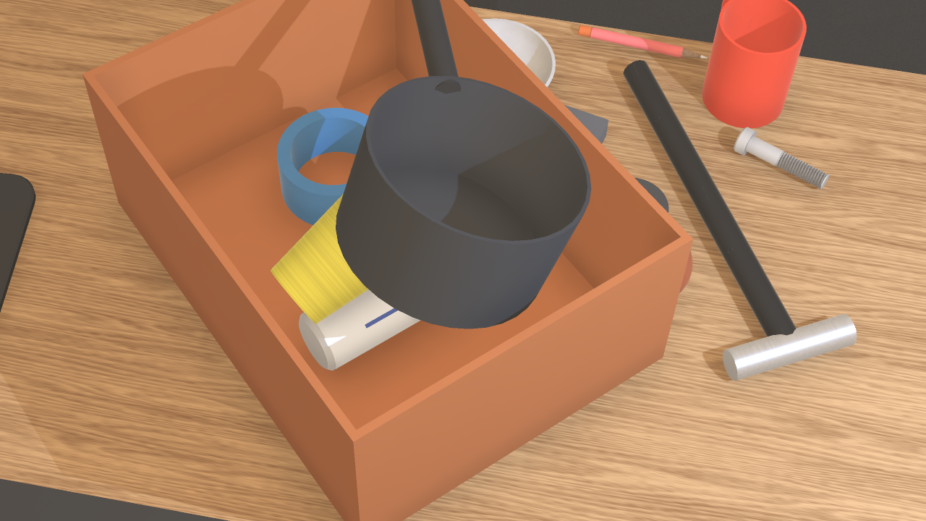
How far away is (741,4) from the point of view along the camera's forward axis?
135.2 cm

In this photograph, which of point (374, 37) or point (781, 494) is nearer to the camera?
point (781, 494)

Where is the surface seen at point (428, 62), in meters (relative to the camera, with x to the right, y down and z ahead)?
(-0.026, -0.150, 1.121)

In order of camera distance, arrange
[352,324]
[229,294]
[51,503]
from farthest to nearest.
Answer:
[352,324] > [229,294] > [51,503]

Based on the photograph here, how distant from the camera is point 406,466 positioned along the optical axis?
3.535ft

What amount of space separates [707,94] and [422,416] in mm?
513

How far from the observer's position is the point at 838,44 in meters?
1.885

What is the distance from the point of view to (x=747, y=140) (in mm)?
1346

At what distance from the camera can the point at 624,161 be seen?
1.358 metres

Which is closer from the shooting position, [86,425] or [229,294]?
[229,294]

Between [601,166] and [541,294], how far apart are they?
0.525 ft

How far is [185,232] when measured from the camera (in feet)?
3.718

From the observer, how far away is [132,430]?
1187mm

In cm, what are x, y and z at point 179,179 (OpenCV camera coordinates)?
(-25.5, -7.3, 133.1)

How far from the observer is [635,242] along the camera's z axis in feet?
3.824

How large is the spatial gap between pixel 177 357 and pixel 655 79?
51.4 centimetres

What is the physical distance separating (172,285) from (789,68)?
0.581 meters

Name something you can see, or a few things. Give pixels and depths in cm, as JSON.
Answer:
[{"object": "pen", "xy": [636, 42], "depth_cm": 143.1}, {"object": "mug", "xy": [748, 74], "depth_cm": 132.5}]
